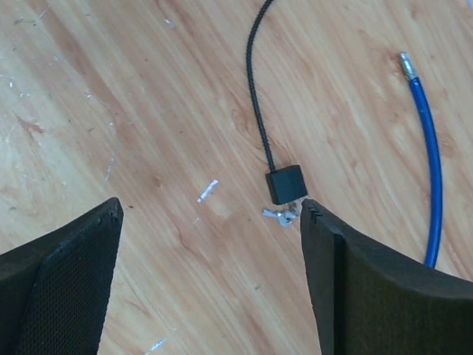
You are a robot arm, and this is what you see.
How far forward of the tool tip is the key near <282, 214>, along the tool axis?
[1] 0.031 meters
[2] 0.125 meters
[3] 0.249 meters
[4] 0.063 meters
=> 2
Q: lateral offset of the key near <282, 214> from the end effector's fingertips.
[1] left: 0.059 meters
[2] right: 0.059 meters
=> 2
